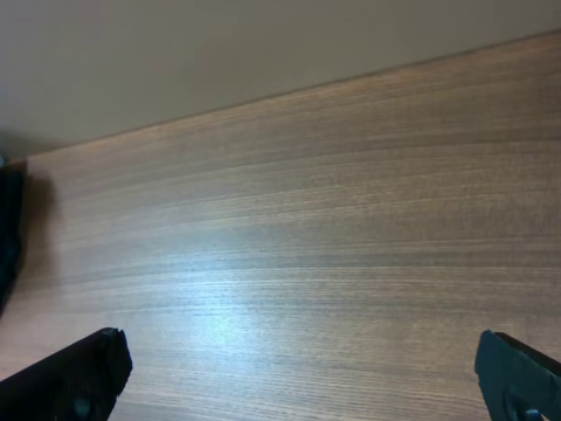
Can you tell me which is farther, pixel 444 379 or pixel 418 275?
pixel 418 275

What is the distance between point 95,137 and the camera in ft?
2.121

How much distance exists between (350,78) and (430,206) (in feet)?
0.638

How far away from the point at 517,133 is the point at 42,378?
415mm

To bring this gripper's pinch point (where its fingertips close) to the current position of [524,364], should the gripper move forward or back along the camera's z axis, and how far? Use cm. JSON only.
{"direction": "back", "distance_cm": 2.0}

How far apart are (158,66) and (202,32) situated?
87 millimetres

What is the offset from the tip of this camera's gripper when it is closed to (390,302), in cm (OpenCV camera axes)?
(10.3, 5.5, 26.8)

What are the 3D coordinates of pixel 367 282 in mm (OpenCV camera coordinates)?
(89, 73, 379)

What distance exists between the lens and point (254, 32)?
39.7 cm

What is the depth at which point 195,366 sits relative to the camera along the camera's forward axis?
17.10 inches

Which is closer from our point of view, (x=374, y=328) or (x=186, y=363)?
(x=374, y=328)

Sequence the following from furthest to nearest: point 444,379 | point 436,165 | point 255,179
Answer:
point 255,179 → point 436,165 → point 444,379

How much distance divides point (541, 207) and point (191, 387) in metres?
0.405

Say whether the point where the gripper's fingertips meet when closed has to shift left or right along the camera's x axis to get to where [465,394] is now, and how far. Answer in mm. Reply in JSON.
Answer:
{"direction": "right", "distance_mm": 153}

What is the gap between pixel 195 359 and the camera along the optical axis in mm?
437

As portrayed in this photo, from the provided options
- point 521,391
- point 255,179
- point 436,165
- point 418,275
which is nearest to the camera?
point 521,391

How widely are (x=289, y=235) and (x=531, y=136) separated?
0.877 feet

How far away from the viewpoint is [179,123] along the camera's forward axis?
1.885ft

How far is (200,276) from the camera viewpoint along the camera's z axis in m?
0.471

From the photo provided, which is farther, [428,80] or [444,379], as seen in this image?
[428,80]

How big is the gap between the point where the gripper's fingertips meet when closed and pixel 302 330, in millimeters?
313

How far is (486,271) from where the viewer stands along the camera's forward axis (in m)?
0.334

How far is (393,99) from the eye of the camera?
0.430 meters

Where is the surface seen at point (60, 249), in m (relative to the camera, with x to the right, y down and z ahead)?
(-0.339, 0.060, 0.602)

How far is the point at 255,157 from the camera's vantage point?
1.615 ft

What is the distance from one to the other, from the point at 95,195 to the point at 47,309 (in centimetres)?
17.9

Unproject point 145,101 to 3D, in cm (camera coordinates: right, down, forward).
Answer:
(-18.6, -15.1, 53.4)
